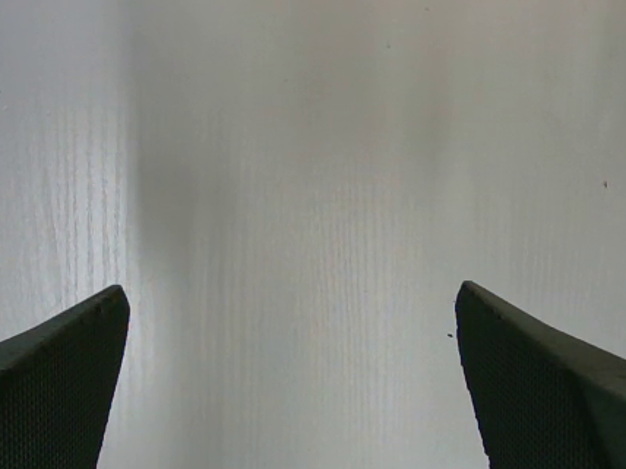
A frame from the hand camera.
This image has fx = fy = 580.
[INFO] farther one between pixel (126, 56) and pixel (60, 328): pixel (126, 56)
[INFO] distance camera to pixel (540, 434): 9.8 centimeters
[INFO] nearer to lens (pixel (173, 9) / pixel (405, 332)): pixel (173, 9)
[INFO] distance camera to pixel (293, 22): 26.3 centimeters
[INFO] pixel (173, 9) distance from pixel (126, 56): 2.9 centimeters
